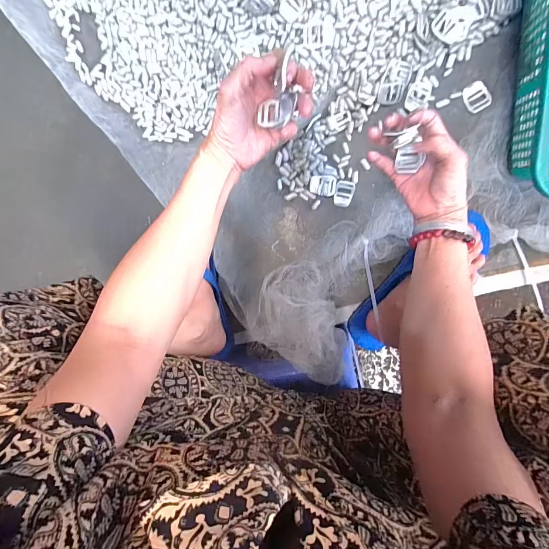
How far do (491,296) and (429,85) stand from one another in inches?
16.34

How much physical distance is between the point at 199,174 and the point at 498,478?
35.3cm

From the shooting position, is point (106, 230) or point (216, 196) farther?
point (106, 230)

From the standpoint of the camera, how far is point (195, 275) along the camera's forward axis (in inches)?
13.89

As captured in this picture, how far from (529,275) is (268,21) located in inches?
20.58

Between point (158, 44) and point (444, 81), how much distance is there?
411 mm

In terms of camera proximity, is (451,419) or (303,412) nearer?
(451,419)

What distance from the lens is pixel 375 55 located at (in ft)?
1.515

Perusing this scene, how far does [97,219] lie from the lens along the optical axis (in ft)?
2.012

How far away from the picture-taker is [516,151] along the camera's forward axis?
0.468 meters

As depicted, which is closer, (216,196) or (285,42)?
(216,196)

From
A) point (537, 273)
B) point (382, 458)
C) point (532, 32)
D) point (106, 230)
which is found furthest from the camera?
point (106, 230)

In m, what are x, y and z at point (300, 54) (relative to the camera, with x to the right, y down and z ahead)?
(0.034, -0.297, 0.468)

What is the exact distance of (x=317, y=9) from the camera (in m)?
0.443

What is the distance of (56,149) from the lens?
1.914 feet

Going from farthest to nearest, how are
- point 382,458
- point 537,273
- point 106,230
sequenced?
1. point 106,230
2. point 537,273
3. point 382,458

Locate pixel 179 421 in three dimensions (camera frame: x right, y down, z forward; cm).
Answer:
(-10.1, 15.6, 36.3)

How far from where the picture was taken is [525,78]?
1.432 ft

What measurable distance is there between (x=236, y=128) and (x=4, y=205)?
52.1cm

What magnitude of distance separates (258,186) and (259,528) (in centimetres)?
46.5

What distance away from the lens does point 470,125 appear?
1.559 feet

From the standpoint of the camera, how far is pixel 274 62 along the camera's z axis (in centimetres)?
31.7

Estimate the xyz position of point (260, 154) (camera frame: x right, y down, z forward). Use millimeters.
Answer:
(-15, -132, 379)
